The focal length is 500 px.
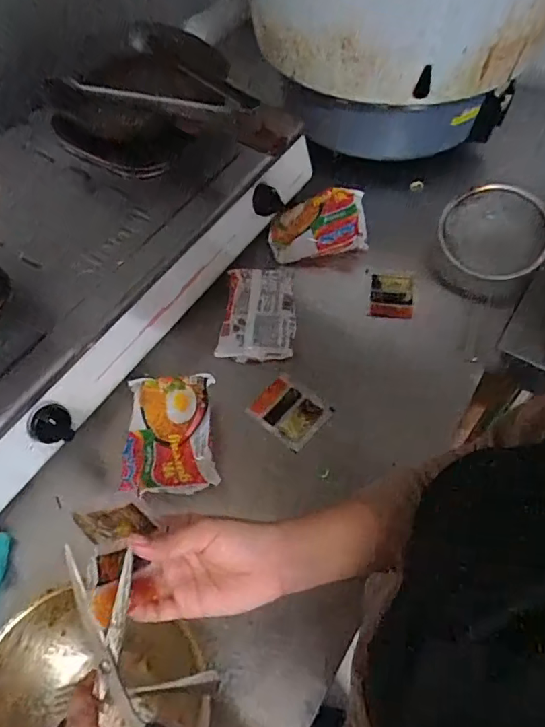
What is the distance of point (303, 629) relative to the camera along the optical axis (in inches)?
19.88

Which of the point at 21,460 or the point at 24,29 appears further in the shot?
the point at 24,29

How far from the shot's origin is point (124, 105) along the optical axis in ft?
2.142

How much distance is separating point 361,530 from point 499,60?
2.086 feet

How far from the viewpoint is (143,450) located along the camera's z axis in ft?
1.851

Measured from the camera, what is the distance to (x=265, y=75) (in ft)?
2.848

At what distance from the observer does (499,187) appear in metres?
0.743

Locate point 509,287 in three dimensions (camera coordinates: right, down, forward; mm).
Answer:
(337, -108, 718)

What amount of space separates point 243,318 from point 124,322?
0.150m

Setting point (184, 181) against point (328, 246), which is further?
point (328, 246)

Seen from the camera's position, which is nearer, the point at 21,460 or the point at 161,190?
the point at 21,460

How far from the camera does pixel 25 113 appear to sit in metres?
0.758

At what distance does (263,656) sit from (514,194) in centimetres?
68.6

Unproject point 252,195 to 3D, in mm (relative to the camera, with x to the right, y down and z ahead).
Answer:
(-28, -236, 710)

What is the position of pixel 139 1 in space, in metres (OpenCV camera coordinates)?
(-0.193, -0.526, 0.734)

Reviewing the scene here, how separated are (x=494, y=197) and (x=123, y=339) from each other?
56.4 centimetres

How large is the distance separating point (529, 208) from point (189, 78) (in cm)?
54.7

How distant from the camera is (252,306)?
66.4cm

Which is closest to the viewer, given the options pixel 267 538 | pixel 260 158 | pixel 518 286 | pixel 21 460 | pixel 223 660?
pixel 267 538

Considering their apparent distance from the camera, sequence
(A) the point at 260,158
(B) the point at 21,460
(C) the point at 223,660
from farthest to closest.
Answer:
(A) the point at 260,158 → (B) the point at 21,460 → (C) the point at 223,660

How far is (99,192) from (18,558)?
0.448 m

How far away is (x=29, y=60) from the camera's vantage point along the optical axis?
2.283ft

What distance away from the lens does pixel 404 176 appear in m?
0.905
